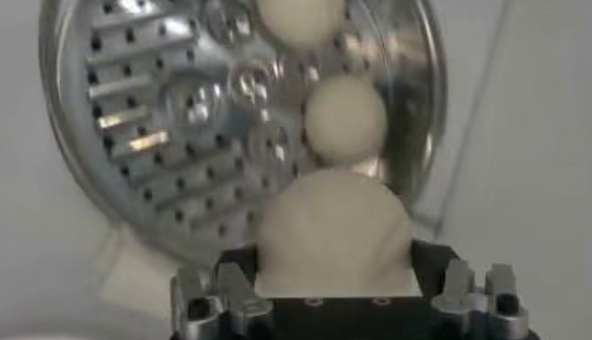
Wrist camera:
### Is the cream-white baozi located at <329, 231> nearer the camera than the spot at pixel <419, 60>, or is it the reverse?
the cream-white baozi located at <329, 231>

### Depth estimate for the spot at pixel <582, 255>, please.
~452 mm

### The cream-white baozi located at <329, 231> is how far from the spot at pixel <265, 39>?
~208 mm

